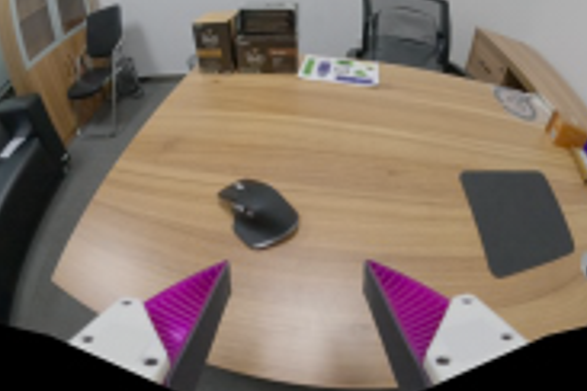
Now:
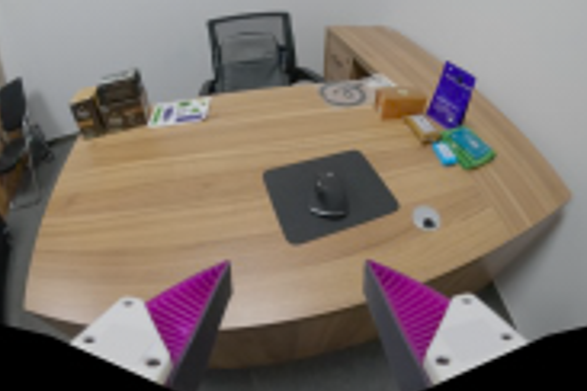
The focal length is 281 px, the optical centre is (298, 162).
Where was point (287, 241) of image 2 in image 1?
[489, 272]
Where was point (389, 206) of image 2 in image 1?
[568, 246]
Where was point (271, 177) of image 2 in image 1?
[469, 182]
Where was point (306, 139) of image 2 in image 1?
[495, 144]
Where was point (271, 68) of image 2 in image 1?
[428, 53]
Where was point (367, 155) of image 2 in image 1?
[549, 181]
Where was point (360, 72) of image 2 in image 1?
[515, 85]
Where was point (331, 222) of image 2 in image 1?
[529, 255]
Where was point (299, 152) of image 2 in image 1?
[492, 158]
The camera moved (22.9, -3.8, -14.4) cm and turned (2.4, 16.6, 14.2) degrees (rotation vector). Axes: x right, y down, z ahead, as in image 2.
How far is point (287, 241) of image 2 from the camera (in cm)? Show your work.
In image 1: (489, 272)
Lens distortion: too large to triangulate
Depth by eye ≈ 51.7 cm
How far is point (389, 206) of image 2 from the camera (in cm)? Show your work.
In image 1: (568, 246)
Lens distortion: too large to triangulate
Depth by eye ≈ 58.2 cm
